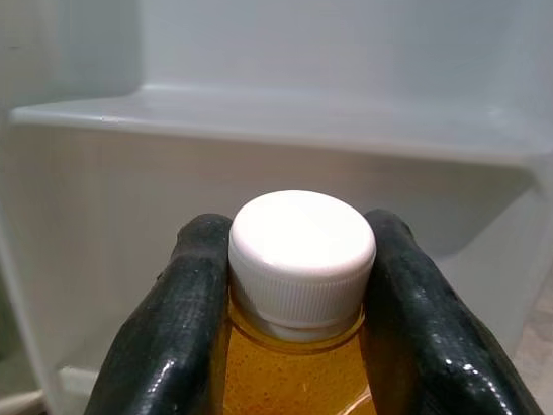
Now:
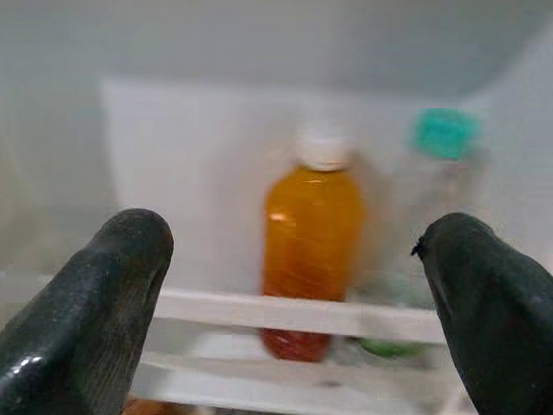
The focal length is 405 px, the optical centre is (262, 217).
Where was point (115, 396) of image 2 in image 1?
on the gripper
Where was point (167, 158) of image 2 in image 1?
hidden
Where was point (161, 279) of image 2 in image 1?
on the gripper
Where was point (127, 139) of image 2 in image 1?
hidden
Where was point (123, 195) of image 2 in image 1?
hidden
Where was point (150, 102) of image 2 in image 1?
hidden
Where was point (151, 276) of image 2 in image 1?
on the gripper
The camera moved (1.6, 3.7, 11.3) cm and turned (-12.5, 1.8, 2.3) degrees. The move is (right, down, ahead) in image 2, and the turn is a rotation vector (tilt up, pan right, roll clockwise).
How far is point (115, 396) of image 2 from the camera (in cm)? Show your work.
Same point in image 1: it moves with the camera, so can't triangulate
Depth ≈ 7.1 cm
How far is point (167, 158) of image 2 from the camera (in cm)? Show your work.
Same point in image 1: hidden, so can't triangulate
Depth ≈ 24.7 cm
